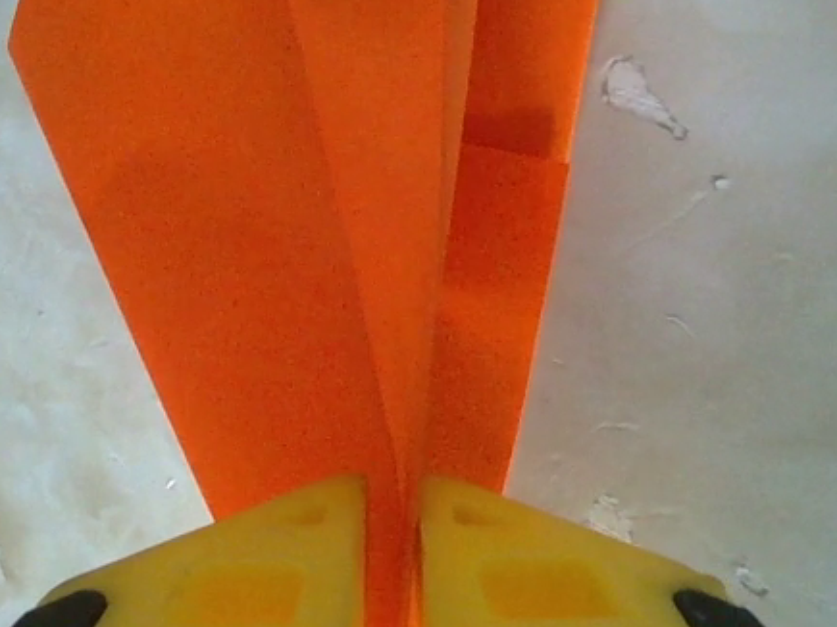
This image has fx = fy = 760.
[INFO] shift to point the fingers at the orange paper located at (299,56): left: 0.5 in, up: 1.8 in
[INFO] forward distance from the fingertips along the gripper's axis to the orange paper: 1.8 in
